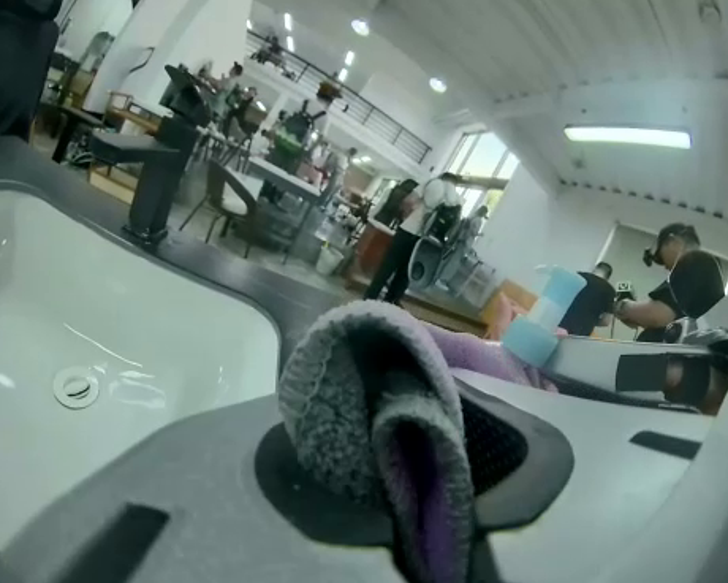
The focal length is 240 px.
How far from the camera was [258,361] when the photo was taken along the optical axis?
0.222 meters

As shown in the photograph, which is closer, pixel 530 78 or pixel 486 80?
pixel 530 78

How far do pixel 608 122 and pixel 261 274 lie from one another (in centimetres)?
307.9

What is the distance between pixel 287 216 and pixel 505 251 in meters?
3.595

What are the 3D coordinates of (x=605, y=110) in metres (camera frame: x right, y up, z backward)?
(2.198, 1.605, -1.127)

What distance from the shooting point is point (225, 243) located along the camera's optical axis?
1.931 meters

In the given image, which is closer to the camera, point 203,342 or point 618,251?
point 203,342

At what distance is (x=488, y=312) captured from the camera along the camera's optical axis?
135.25 inches

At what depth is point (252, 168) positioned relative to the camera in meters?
1.888

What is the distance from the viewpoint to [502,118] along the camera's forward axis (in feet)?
6.841

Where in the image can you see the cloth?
[361,390]

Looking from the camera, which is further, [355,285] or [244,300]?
[355,285]

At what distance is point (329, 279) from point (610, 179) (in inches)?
154.18

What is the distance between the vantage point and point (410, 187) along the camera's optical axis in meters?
2.691

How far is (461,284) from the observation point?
3.818 m

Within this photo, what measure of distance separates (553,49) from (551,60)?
5.31 inches

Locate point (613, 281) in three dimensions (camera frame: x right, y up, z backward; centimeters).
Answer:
(336.2, -0.9, -226.0)

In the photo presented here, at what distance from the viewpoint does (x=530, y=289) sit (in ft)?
10.651
